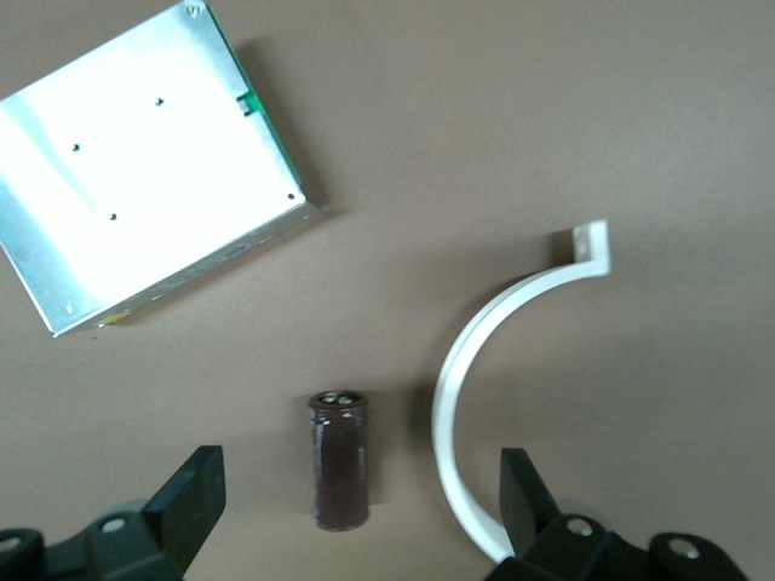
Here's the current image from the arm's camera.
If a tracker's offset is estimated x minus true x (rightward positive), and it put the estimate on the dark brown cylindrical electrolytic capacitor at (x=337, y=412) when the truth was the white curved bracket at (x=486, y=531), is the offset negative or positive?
negative
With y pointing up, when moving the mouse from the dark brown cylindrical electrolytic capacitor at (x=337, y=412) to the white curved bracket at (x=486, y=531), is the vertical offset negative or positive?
negative
